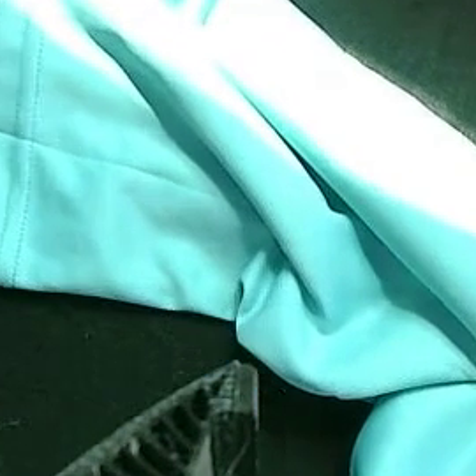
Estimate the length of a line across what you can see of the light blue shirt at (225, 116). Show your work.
Actual span ≈ 14.6 cm
Opposite edges: (73, 293), (309, 20)
Apparent span = √((309 - 73)² + (293 - 20)²) = 361 px
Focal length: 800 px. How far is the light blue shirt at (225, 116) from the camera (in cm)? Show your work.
Distance from the camera = focal length · actual span / apparent span = 800 · 14.6 / 361 = 32.4 cm
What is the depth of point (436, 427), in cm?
29.5
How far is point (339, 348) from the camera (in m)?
0.298
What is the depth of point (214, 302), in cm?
31.7
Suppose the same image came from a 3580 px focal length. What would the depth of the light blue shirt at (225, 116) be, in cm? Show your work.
Distance from the camera = focal length · actual span / apparent span = 3580 · 14.6 / 361 = 144.8 cm
